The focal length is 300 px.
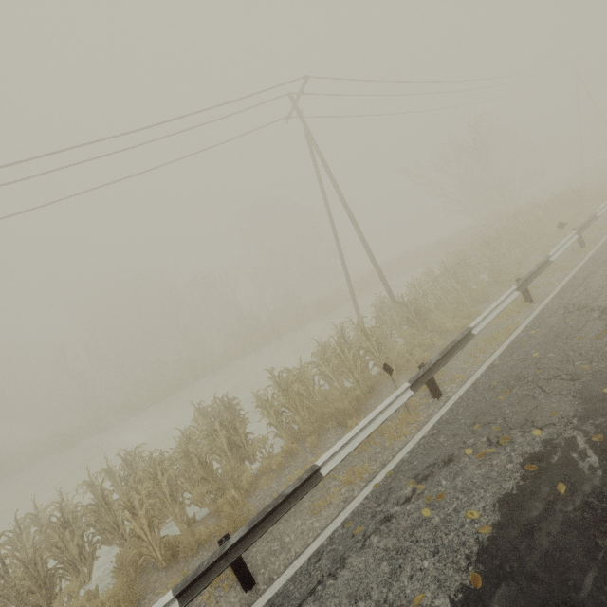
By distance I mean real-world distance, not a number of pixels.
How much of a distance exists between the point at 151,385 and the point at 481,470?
1245 inches

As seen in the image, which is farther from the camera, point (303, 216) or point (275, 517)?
point (303, 216)

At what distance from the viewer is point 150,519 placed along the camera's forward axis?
5.97 metres

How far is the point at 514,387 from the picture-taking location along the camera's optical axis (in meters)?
5.66

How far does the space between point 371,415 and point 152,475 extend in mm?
5651

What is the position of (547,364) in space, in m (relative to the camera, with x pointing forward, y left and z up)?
(5.80, -4.67, -1.17)

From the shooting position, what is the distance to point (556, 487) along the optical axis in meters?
3.56

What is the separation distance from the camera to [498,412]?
17.2ft

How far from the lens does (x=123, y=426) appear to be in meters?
26.0

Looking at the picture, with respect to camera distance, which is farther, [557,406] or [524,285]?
[524,285]

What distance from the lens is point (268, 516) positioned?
15.4 feet

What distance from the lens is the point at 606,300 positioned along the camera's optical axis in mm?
6938

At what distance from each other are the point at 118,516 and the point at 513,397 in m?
9.44

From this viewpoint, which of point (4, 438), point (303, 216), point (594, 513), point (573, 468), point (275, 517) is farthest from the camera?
point (4, 438)

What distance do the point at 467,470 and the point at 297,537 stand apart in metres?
2.96

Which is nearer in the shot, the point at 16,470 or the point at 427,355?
the point at 427,355

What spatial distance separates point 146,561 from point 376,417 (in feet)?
20.0

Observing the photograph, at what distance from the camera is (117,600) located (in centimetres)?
546

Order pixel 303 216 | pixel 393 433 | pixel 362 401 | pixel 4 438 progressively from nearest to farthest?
pixel 393 433, pixel 362 401, pixel 303 216, pixel 4 438

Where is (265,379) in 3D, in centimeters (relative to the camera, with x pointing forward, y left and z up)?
(1823, 231, -459)

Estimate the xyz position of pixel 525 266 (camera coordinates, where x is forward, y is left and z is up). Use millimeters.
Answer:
(13000, -9527, 1564)

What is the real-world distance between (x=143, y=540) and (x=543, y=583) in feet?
21.4
